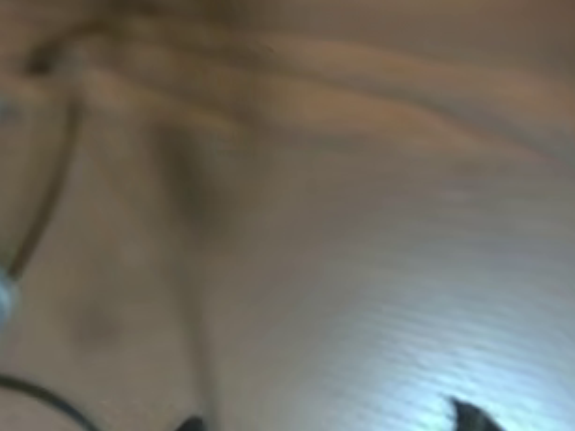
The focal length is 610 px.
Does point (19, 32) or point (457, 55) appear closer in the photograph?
point (457, 55)

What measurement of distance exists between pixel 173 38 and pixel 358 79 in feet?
0.27

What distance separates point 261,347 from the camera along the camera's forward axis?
0.23 m

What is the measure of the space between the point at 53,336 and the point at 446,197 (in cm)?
21.4

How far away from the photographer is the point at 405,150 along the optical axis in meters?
0.19

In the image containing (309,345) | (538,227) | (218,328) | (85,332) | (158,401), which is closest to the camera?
(538,227)

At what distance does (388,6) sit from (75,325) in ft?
0.67

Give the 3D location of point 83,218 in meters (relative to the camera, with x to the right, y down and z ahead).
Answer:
(-0.092, 0.002, 0.281)

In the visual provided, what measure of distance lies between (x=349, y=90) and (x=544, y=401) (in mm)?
113

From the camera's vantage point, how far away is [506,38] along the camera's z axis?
0.17m

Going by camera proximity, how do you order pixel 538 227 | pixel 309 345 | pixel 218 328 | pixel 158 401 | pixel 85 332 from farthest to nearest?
pixel 85 332
pixel 158 401
pixel 218 328
pixel 309 345
pixel 538 227

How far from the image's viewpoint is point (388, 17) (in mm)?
190

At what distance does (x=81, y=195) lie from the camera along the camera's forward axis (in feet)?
0.92

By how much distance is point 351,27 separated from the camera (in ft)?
0.65

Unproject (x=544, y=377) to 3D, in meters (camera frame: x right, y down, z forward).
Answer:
(0.075, 0.047, 0.171)

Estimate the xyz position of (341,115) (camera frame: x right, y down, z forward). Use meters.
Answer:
(0.018, -0.033, 0.202)

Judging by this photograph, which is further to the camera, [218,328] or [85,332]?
[85,332]

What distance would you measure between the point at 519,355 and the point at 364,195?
0.07 m

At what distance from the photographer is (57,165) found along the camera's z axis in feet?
0.95

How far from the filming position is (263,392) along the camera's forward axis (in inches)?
9.07

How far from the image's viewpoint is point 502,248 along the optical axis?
175 mm

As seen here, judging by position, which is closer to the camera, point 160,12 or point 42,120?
point 160,12

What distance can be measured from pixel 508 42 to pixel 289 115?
0.08 meters
